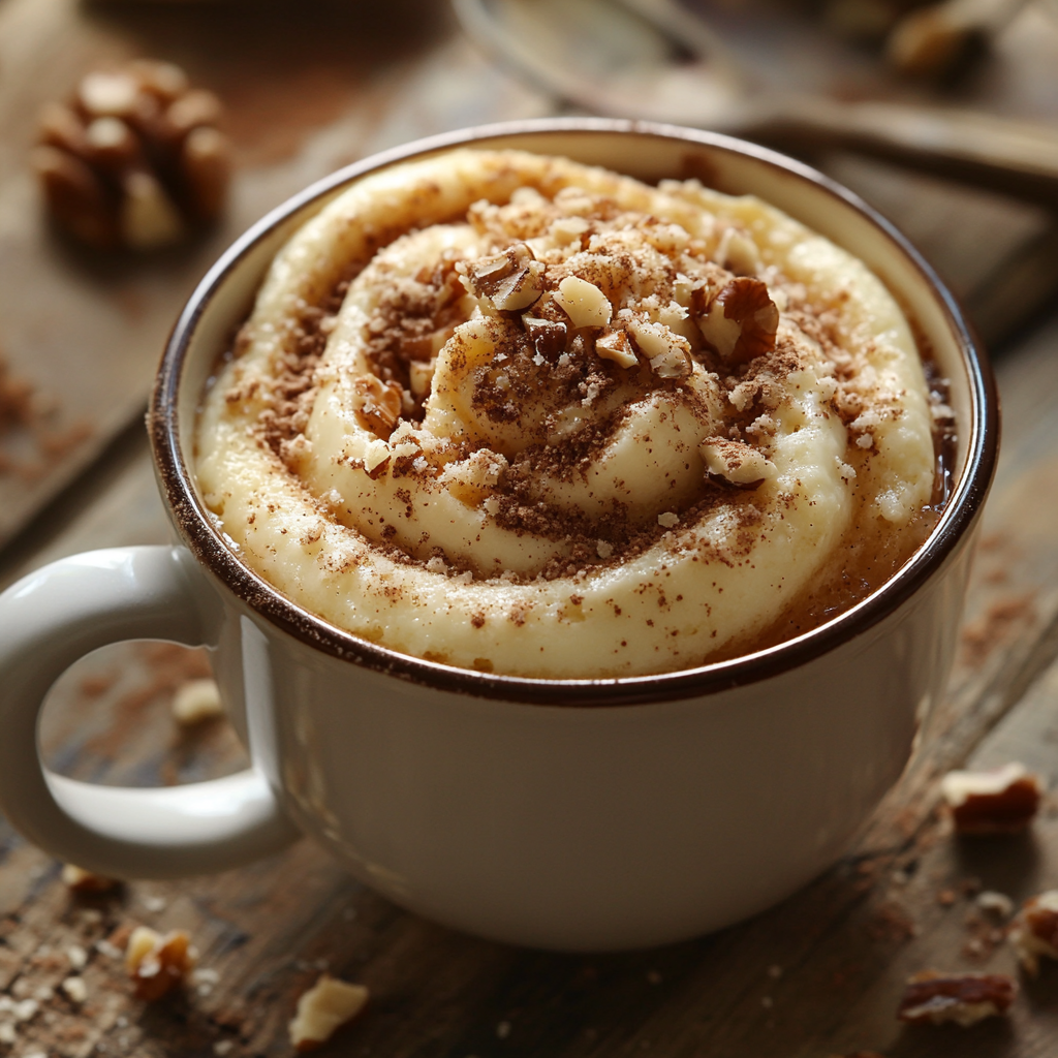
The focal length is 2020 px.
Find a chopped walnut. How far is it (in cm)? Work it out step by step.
Pixel: (132, 158)
Opposite edges: (41, 183), (219, 132)
Size in pixels = √((219 - 41)² + (183 - 132)²) = 185 px
Physical size ≈ 3.2 cm
Distance = focal length × physical size / size in pixels = 2020 × 3.2 / 185 = 34.9 cm
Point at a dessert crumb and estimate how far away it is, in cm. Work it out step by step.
Pixel: (993, 799)
Opposite edges: (944, 802), (1043, 795)
Size in pixels = √((1043 - 944)² + (802 - 795)²) = 99 px
Physical size ≈ 1.2 cm
Distance = focal length × physical size / size in pixels = 2020 × 1.2 / 99 = 24.5 cm
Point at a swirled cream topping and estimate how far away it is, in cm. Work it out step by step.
Pixel: (567, 419)
Opposite edges: (208, 403), (932, 440)
Size in pixels = √((932 - 208)² + (440 - 403)²) = 725 px
Physical size ≈ 7.7 cm
Distance = focal length × physical size / size in pixels = 2020 × 7.7 / 725 = 21.5 cm
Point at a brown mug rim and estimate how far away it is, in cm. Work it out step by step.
Pixel: (566, 689)
Opposite edges: (153, 447), (992, 473)
Size in pixels = √((992 - 153)² + (473 - 447)²) = 839 px
Physical size ≈ 8.4 cm
Distance = focal length × physical size / size in pixels = 2020 × 8.4 / 839 = 20.2 cm
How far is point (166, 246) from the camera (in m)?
0.342
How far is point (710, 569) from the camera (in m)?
0.201
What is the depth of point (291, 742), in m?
0.216
